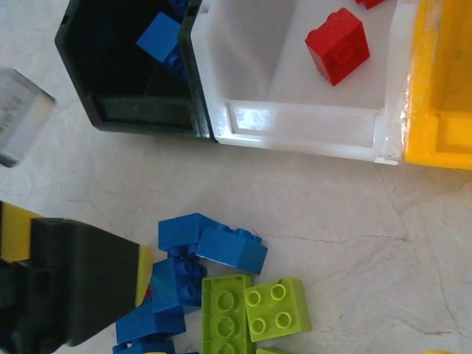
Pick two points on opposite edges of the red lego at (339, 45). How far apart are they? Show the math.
Physical span: about 3.6 cm
Endpoints: (322, 25), (357, 67)
Apparent span = sqrt((357 - 322)^2 + (67 - 25)^2) = 55 px
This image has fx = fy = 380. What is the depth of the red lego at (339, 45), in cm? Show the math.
Depth = focal length * physical span / apparent span = 380 * 3.6 / 55 = 24.9 cm
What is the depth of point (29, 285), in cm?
16.5
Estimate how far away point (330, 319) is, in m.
0.223
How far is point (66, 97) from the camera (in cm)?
37.0
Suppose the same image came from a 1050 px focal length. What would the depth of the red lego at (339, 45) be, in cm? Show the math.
Depth = focal length * physical span / apparent span = 1050 * 3.6 / 55 = 68.7 cm
